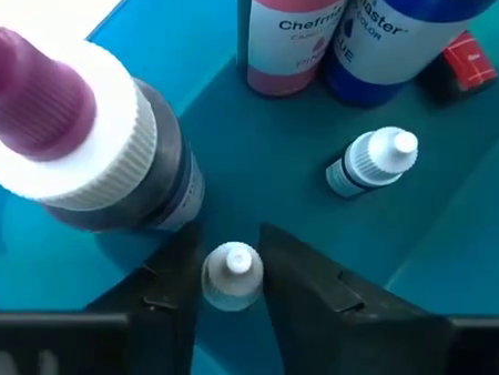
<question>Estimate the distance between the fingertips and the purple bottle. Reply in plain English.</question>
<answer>65mm away.</answer>
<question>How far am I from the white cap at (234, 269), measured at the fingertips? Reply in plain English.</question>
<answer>Roughly 22mm.</answer>
